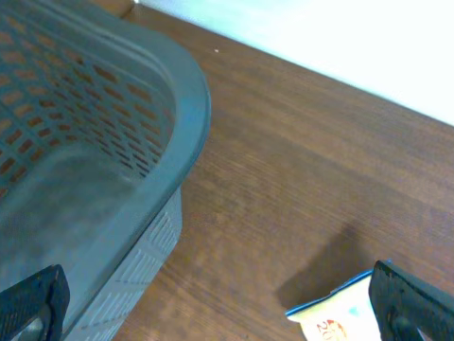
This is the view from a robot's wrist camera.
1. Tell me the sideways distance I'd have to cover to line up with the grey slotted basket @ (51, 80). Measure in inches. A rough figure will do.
Left by 7 in.
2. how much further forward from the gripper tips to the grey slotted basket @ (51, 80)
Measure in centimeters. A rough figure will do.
27 cm.
